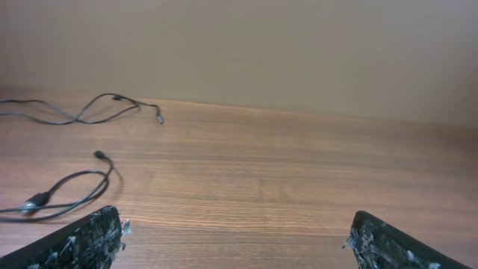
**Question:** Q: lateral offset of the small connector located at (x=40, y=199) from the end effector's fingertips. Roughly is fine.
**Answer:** Measured left/right from the fingertips, the small connector located at (x=40, y=199) sits 0.25 m to the left.

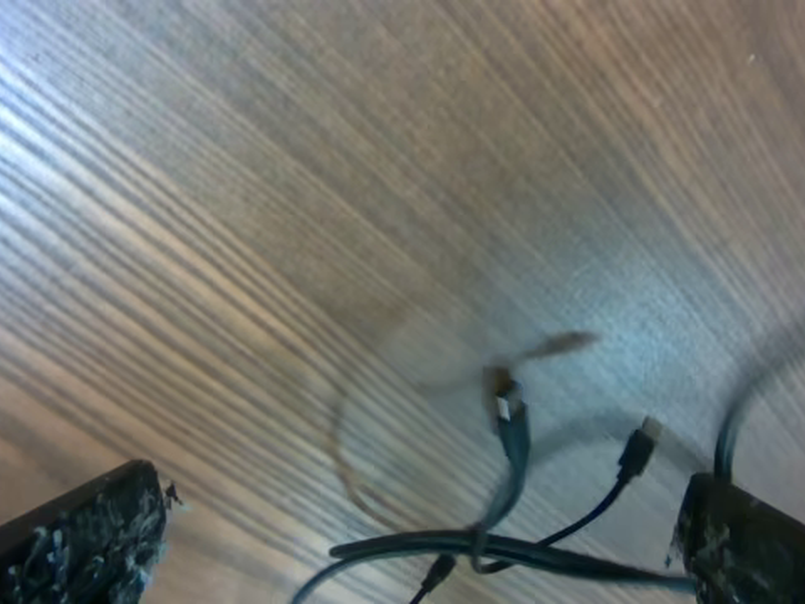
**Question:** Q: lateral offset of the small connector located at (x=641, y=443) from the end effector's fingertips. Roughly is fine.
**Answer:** Measured left/right from the fingertips, the small connector located at (x=641, y=443) sits 0.10 m to the right.

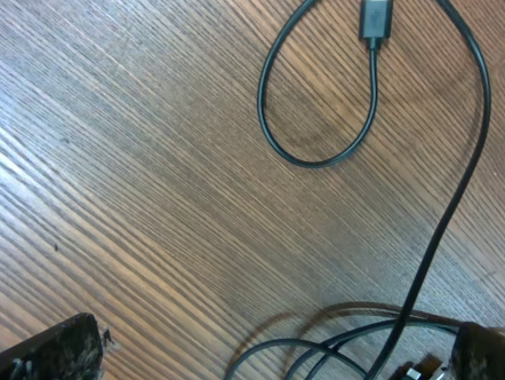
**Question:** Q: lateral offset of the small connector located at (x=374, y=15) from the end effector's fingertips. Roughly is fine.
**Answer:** Measured left/right from the fingertips, the small connector located at (x=374, y=15) sits 0.05 m to the right.

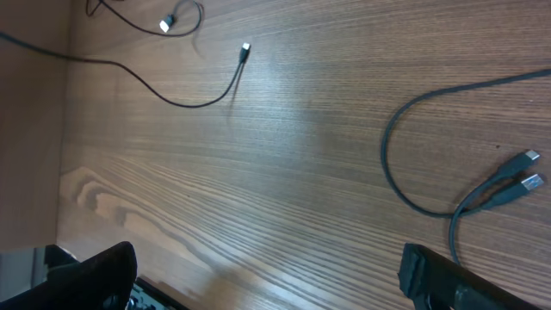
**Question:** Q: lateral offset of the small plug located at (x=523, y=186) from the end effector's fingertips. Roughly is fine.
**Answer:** Measured left/right from the fingertips, the small plug located at (x=523, y=186) sits 0.21 m to the right.

